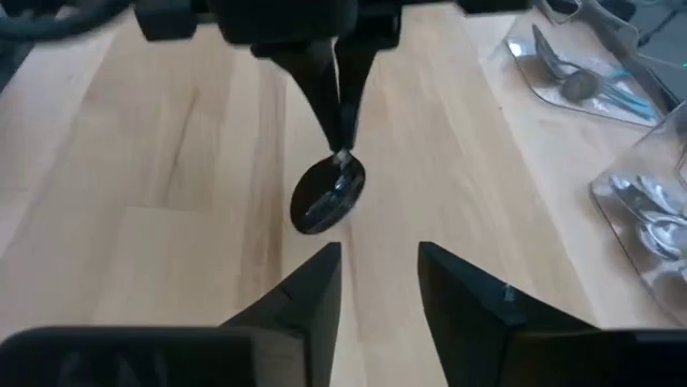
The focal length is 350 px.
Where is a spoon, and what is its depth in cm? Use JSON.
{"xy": [330, 186], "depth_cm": 19.1}
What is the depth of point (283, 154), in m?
0.261
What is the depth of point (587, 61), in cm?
51.6
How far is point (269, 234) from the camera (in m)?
0.222
